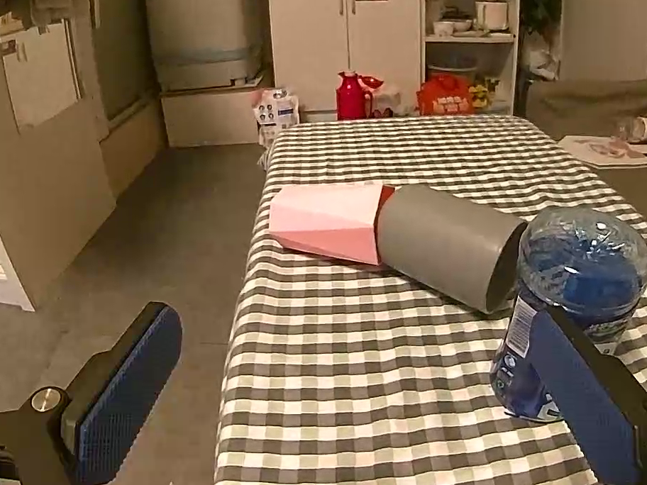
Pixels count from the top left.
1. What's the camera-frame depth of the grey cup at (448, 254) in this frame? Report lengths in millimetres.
About 282 millimetres.
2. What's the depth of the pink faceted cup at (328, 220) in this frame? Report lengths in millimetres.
About 331 millimetres.
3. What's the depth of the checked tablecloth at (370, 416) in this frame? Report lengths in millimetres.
About 223 millimetres.
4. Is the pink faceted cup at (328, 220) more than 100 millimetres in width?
Nope.
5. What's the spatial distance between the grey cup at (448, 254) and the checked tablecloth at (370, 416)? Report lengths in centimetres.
About 12 centimetres.
